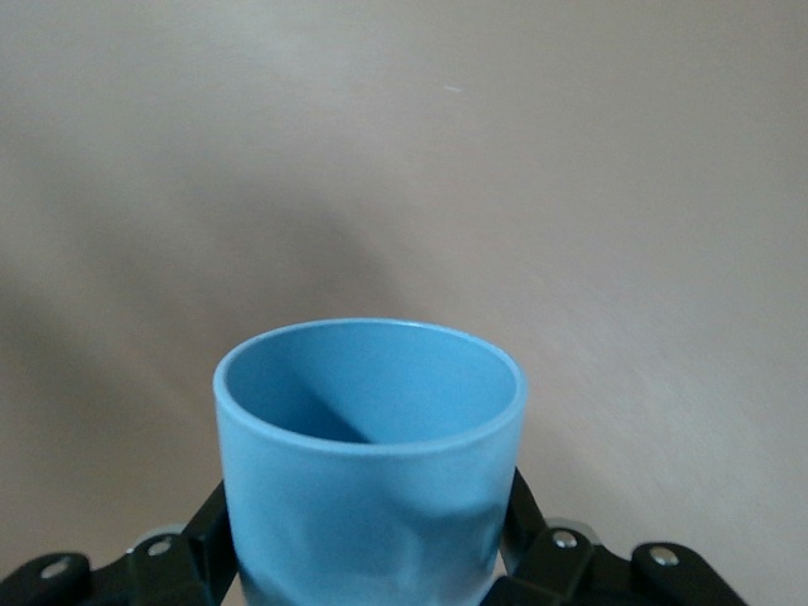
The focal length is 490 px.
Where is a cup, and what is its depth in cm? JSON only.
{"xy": [369, 429], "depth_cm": 16.1}
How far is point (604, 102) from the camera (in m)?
0.280
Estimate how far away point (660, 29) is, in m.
0.274
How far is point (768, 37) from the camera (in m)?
0.268
